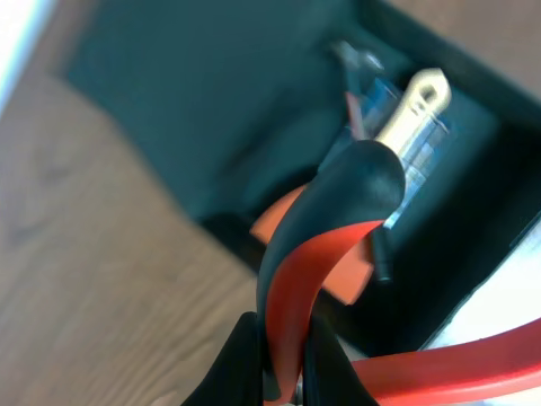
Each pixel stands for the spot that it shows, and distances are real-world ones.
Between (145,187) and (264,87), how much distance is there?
0.504 ft

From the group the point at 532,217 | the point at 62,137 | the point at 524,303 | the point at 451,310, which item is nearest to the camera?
the point at 532,217

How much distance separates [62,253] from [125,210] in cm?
9.5

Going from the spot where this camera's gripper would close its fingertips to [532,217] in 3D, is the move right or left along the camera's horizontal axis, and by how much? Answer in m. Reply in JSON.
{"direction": "right", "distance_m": 0.154}

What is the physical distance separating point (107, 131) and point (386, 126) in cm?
27.3

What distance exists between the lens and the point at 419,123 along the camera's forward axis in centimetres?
27.0

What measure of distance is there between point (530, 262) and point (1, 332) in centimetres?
55.6

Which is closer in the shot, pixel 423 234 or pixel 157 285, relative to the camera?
pixel 423 234

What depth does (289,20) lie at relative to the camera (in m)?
0.317

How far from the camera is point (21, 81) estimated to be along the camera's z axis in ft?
1.325

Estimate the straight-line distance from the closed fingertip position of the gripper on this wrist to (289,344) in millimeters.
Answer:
18

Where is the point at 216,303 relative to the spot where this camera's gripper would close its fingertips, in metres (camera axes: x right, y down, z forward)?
(-0.055, 0.064, 0.264)

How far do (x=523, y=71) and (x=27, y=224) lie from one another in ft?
1.653

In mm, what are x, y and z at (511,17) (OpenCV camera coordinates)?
(185, -143, 270)

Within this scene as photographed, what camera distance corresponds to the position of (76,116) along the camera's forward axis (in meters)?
0.388

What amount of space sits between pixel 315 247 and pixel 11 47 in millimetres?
456

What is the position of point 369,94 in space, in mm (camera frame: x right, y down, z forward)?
(81, -90, 298)

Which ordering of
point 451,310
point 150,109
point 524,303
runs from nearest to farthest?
point 451,310 → point 524,303 → point 150,109

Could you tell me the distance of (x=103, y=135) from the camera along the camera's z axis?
1.248ft

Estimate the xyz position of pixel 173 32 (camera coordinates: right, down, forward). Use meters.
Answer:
(-0.091, -0.160, 0.346)

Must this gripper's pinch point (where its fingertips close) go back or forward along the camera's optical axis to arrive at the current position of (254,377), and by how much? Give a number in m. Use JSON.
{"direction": "back", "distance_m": 0.029}

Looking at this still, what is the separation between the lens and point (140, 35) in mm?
357

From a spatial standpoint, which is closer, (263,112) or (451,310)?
(451,310)

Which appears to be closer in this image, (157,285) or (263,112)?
(263,112)

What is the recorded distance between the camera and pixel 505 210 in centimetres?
26.3

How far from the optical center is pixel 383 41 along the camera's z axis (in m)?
0.290

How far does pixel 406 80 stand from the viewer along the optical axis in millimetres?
291
